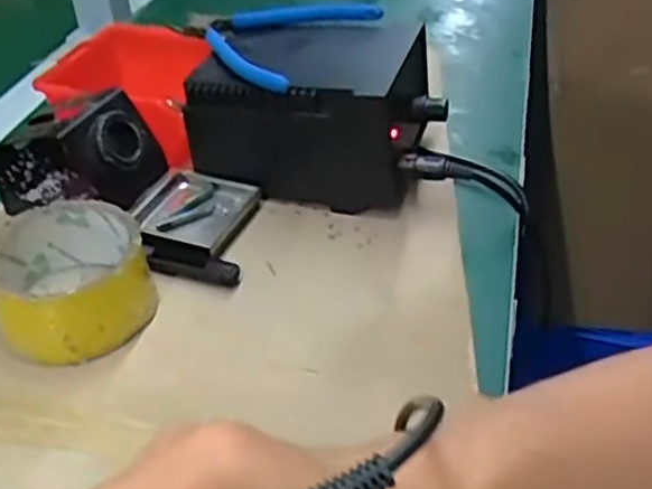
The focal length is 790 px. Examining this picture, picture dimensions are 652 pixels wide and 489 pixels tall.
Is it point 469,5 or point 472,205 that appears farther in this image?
point 469,5

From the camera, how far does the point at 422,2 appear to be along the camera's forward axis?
2.551ft

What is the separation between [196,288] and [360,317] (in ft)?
0.32

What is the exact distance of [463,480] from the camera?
0.26m

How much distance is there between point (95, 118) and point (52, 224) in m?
0.07

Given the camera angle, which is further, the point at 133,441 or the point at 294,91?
the point at 294,91

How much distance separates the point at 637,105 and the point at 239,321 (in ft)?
2.16

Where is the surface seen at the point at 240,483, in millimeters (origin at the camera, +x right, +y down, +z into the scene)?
(-22, 62, 207)

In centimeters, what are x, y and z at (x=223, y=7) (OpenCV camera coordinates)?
(-12.0, -27.7, 91.3)

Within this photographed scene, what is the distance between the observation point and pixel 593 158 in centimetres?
101.7

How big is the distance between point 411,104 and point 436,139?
7.2cm

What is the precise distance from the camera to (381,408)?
1.275ft

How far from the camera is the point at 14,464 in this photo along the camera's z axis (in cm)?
36.8

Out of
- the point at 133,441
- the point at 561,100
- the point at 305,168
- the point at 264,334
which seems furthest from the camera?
the point at 561,100

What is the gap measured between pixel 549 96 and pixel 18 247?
25.64 inches

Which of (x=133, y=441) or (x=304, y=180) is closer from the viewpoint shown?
(x=133, y=441)

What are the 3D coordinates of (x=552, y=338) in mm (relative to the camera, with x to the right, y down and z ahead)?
(302, 125, 1061)

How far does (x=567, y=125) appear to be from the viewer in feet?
3.13

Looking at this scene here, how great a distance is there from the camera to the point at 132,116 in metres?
0.49

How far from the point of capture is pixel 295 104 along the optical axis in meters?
0.47

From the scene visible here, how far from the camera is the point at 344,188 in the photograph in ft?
1.65

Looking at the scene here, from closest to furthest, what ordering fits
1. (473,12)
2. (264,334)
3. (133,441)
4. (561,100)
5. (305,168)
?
(133,441) → (264,334) → (305,168) → (473,12) → (561,100)
